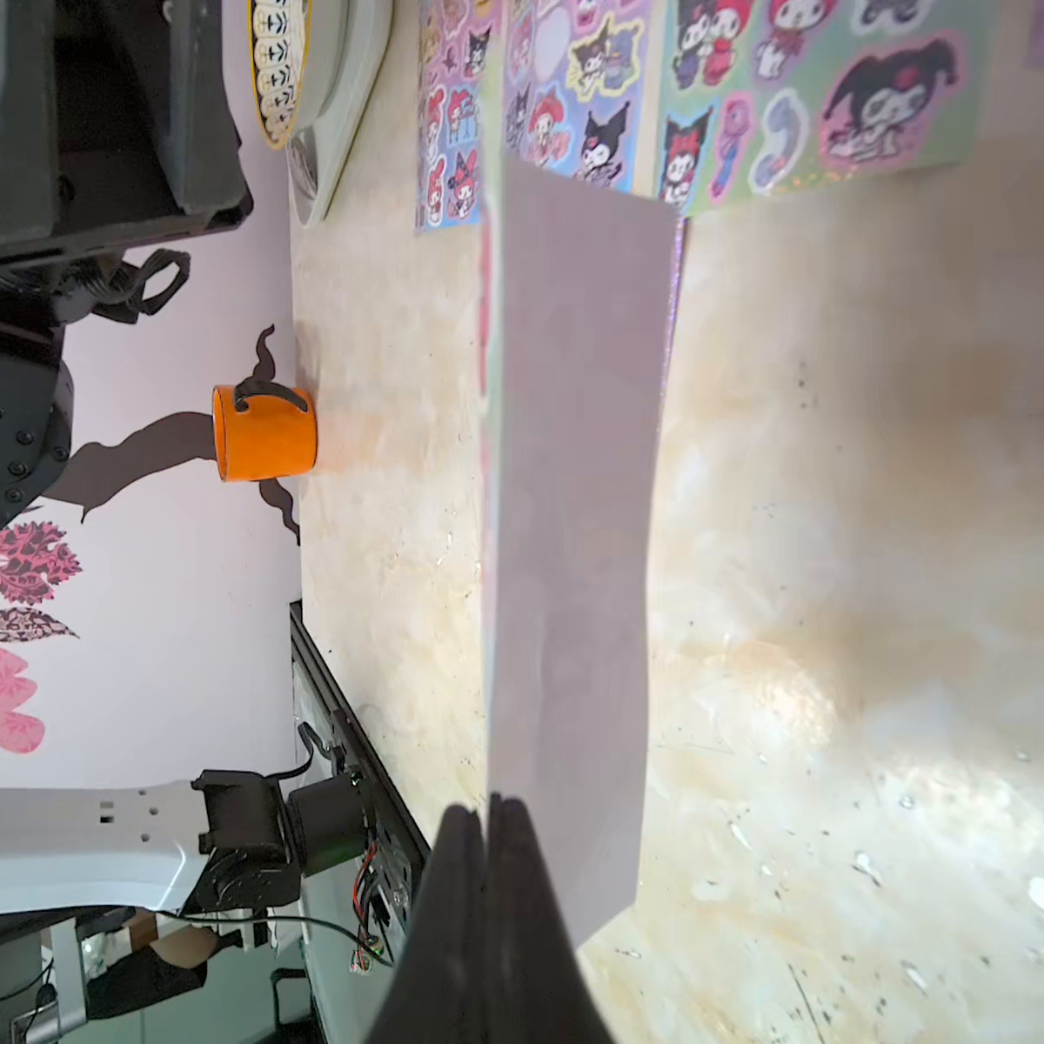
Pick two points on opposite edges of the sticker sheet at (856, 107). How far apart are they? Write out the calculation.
Physical size ≈ 8.6 cm
Edges: (660, 107), (980, 107)
Size in pixels = 980 − 660 = 320 px
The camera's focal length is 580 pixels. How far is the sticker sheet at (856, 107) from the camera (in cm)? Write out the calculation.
Depth = focal length × physical size ÷ size in pixels = 580 × 8.6 ÷ 320 = 15.6 cm
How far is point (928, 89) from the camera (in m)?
0.124
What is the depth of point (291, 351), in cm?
69.3
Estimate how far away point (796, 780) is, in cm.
16.7
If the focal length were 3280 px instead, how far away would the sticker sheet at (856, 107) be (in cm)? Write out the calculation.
Depth = focal length × physical size ÷ size in pixels = 3280 × 8.6 ÷ 320 = 88.2 cm
